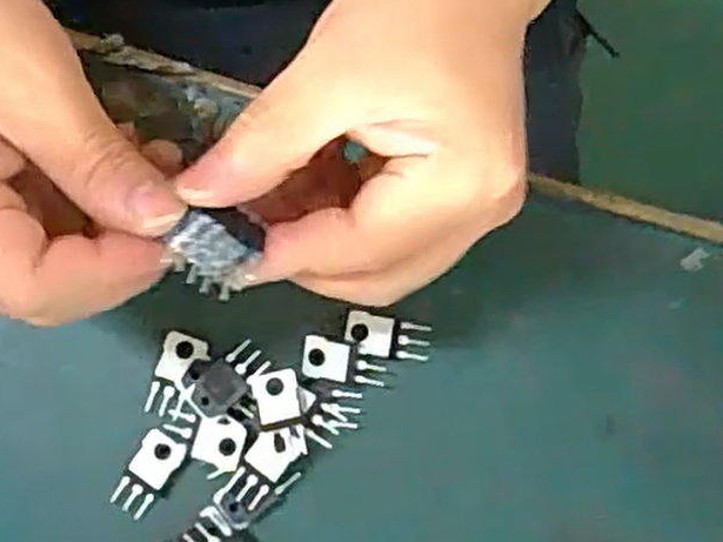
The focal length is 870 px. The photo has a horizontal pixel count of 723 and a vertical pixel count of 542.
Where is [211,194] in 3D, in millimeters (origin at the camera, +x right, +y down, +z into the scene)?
(-42, -22, 247)

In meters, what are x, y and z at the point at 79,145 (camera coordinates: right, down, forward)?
(-0.079, -0.036, 0.248)

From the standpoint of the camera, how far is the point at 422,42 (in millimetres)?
252

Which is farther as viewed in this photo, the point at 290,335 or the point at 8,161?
the point at 290,335

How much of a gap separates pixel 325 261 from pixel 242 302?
0.249 feet

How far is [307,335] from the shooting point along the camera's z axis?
0.32 meters

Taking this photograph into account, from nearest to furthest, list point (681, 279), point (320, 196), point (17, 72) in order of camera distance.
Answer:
point (17, 72)
point (320, 196)
point (681, 279)

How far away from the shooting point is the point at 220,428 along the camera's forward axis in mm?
316

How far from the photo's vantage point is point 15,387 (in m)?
0.33

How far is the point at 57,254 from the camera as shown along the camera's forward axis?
0.803 ft

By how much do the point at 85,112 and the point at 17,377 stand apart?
12.8 cm

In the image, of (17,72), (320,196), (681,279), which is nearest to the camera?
(17,72)

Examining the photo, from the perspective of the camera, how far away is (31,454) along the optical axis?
328 millimetres

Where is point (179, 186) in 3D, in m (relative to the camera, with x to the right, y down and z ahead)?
(-0.052, -0.024, 0.251)

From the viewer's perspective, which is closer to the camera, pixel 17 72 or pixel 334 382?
pixel 17 72

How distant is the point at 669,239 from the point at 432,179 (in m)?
0.12

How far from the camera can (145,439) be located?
323 millimetres

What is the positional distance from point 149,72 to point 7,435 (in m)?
0.15

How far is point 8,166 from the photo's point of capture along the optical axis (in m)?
0.25

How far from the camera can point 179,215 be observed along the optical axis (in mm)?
253

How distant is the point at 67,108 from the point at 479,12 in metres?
0.12

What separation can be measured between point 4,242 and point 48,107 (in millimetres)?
40
